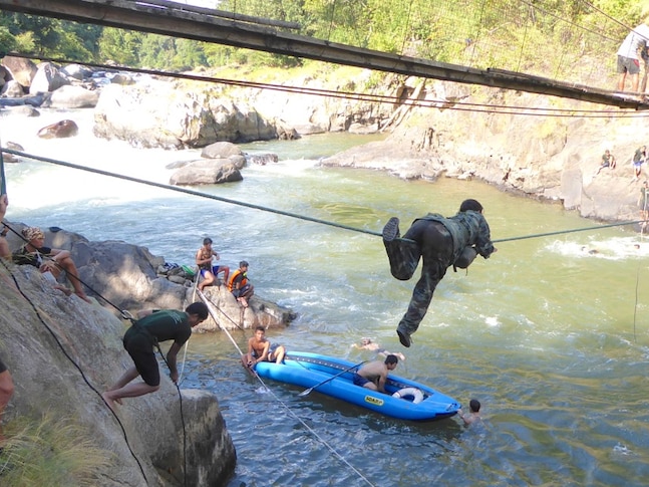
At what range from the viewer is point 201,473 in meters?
7.57

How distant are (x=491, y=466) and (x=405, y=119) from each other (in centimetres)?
2479

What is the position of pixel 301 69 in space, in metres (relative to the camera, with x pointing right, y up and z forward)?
(-1.54, 11.49, 44.01)

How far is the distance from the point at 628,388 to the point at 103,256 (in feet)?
33.9

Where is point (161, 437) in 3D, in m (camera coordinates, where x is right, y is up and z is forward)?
(-1.63, -1.94, 6.60)

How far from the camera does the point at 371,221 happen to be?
72.2 ft

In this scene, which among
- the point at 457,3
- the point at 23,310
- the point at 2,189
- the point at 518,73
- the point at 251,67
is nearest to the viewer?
the point at 2,189

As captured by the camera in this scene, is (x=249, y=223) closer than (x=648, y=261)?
No

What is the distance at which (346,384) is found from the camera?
1128 cm

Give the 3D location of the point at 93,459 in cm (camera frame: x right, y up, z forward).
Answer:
(-163, -152, 464)

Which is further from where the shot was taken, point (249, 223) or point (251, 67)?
point (251, 67)

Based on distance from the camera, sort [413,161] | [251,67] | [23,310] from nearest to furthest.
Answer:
[23,310] → [413,161] → [251,67]

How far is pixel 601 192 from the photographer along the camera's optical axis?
71.0 feet

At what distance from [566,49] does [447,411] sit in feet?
53.0

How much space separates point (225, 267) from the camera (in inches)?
567

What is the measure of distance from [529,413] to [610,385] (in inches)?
80.7

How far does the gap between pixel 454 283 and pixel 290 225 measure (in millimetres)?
6768

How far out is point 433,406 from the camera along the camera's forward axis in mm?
10443

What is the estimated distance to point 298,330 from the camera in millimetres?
14028

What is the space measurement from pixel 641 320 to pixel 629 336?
0.99 m

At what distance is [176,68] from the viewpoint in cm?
7831

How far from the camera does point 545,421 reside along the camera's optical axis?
10851mm

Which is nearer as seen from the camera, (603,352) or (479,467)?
(479,467)
